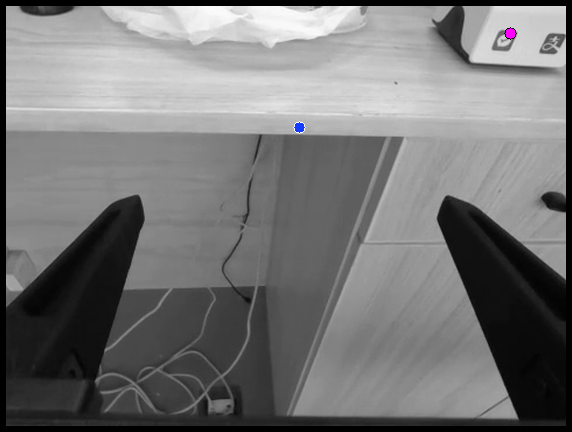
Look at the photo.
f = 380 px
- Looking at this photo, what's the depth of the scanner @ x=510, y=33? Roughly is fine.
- approximately 338mm
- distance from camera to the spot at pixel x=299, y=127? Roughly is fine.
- approximately 295mm
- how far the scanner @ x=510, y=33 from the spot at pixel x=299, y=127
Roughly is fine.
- approximately 207mm
